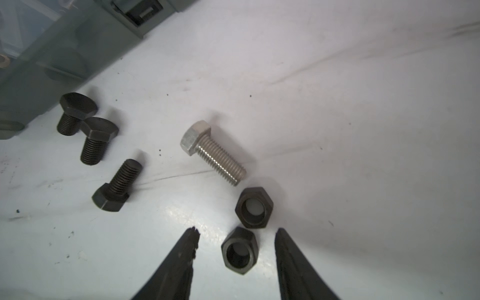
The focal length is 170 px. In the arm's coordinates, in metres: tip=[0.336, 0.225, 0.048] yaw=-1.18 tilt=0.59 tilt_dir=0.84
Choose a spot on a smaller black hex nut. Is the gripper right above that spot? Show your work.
Smaller black hex nut: pixel (252, 221)
Where the gripper would land: (240, 221)
Error right in the image: about 0.008 m
Error up in the image: about 0.000 m
Image right, in the arm's axes = (cos(yaw), sin(yaw)) = (cos(-1.18), sin(-1.18)) = (0.381, -0.925)
Image up, in the arm's axes = (-sin(yaw), cos(yaw)) = (0.925, 0.381)
Move = error right * image right + error up * image up = 0.008 * (0.381, -0.925) + 0.000 * (0.925, 0.381) = (0.003, -0.007) m
Target = tip + move = (0.336, 0.225) + (0.003, -0.007) = (0.339, 0.218) m
Length of the move = sqrt(0.003^2 + (-0.007)^2) = 0.008 m
Lined up (within 0.02 m)? 0.008 < 0.02, so yes
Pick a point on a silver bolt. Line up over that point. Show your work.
Silver bolt: pixel (197, 142)
Where the gripper would land: (240, 221)
Error right in the image: about -0.028 m
Error up in the image: about 0.051 m
Image right, in the arm's axes = (cos(yaw), sin(yaw)) = (cos(-1.18), sin(-1.18)) = (0.381, -0.925)
Image up, in the arm's axes = (-sin(yaw), cos(yaw)) = (0.925, 0.381)
Move = error right * image right + error up * image up = -0.028 * (0.381, -0.925) + 0.051 * (0.925, 0.381) = (0.037, 0.045) m
Target = tip + move = (0.336, 0.225) + (0.037, 0.045) = (0.373, 0.270) m
Length of the move = sqrt(0.037^2 + 0.045^2) = 0.058 m
Lined up already (within 0.02 m)? 0.058 >= 0.02, so no
